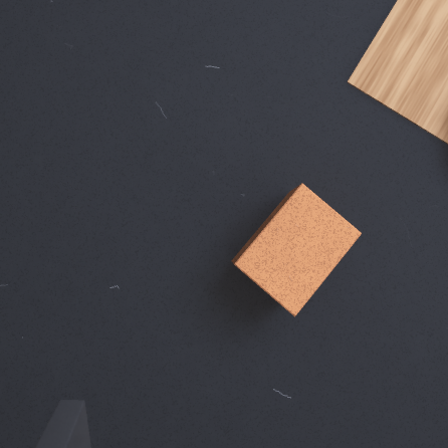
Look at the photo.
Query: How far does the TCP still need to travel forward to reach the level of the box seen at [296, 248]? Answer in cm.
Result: 17.0
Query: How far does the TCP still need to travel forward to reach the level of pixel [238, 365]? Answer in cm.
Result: 17.8
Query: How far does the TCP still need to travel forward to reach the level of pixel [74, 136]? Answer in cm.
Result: 25.3
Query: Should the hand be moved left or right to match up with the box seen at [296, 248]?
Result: right
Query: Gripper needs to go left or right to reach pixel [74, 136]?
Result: left
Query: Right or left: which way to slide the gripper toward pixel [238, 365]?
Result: left
